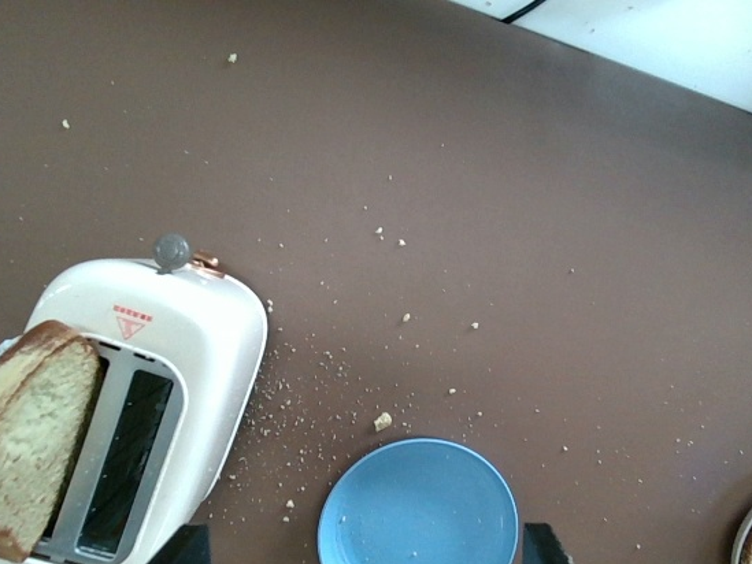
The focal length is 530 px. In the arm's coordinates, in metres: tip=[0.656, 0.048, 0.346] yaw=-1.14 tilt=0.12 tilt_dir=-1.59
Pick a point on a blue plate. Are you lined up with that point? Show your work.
Blue plate: pixel (418, 533)
Going straight down, the gripper lands at: (350, 349)
Error right in the image ≈ 0.061 m
Error up in the image ≈ -0.189 m
Image right, in the arm's axes = (cos(yaw), sin(yaw)) = (cos(-1.14), sin(-1.14)) = (0.418, -0.909)
Image up, in the arm's axes = (-sin(yaw), cos(yaw)) = (0.909, 0.418)
Move = error right × image right + error up × image up = 0.061 × (0.418, -0.909) + (-0.189) × (0.909, 0.418) = (-0.146, -0.134) m
Target = tip + move = (0.656, 0.048) + (-0.146, -0.134) = (0.510, -0.086) m
Distance to move = √((-0.146)² + (-0.134)²) = 0.198 m
Lined up (within 0.02 m)? 0.198 ≥ 0.02, so no
